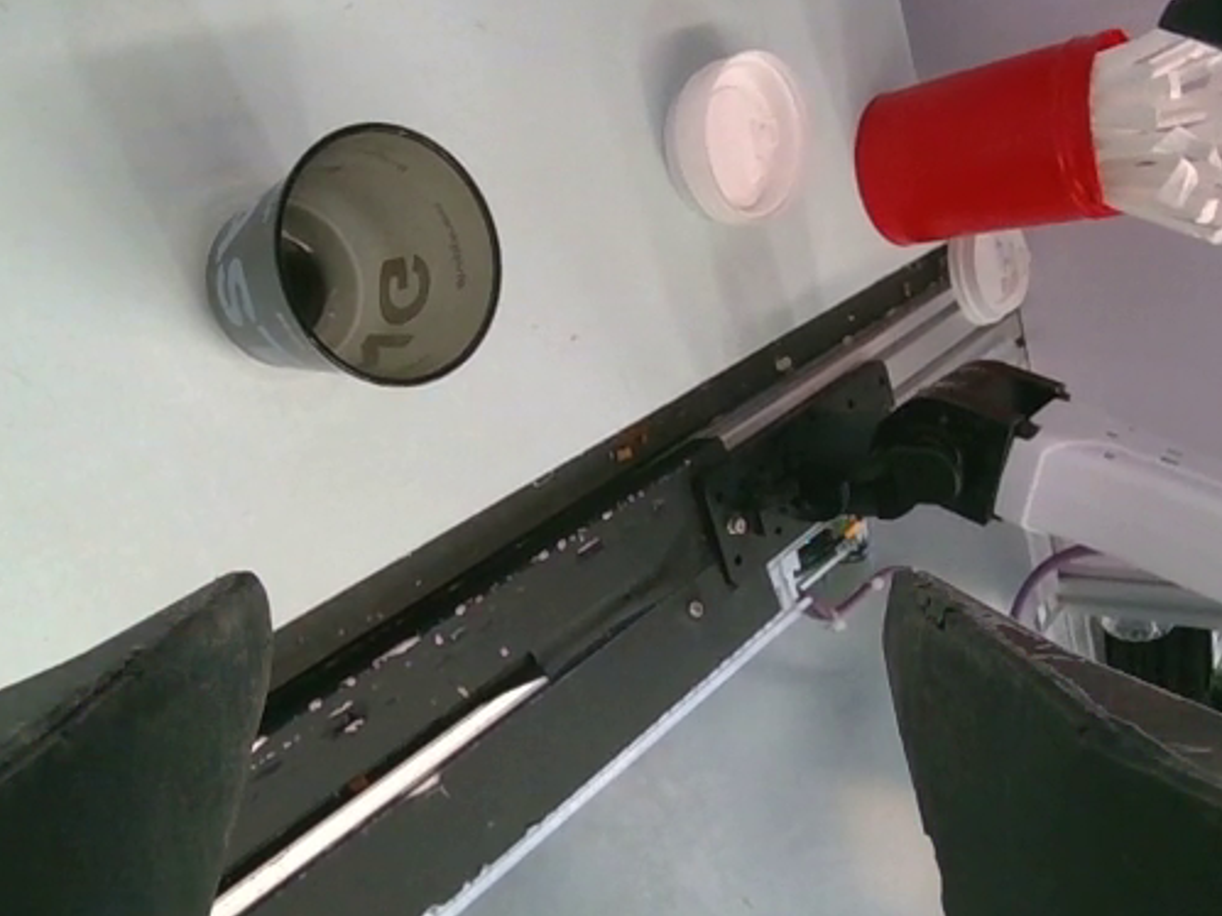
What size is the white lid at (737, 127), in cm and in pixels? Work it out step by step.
Actual size ≈ 8.9 cm
Edges: (737, 55), (737, 221)
Size in the image = 221 − 55 = 166 px
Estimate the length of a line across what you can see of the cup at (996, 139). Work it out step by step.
Actual size ≈ 14.9 cm
Edges: (854, 160), (1089, 126)
Size in the image = √((1089 − 854)² + (160 − 126)²) = 237 px
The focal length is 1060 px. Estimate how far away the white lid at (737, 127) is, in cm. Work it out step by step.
Distance = focal length × actual size ÷ size in the image = 1060 × 8.9 ÷ 166 = 56.8 cm
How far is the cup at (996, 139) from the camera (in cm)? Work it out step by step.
Distance = focal length × actual size ÷ size in the image = 1060 × 14.9 ÷ 237 = 66.6 cm
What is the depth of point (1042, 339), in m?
0.86
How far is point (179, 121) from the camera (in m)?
0.40
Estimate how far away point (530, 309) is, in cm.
51.7
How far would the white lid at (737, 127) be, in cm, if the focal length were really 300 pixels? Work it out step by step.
Distance = focal length × actual size ÷ size in the image = 300 × 8.9 ÷ 166 = 16.1 cm
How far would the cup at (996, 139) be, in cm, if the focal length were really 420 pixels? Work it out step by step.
Distance = focal length × actual size ÷ size in the image = 420 × 14.9 ÷ 237 = 26.4 cm
